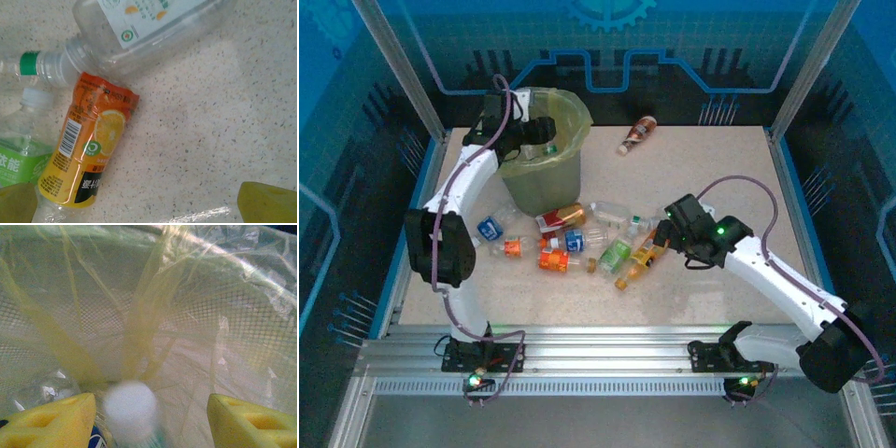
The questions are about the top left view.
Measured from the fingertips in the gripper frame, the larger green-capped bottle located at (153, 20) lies 1.6 centimetres to the right, 6.9 centimetres up and 13.2 centimetres forward.
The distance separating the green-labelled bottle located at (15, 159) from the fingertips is 16.1 centimetres.
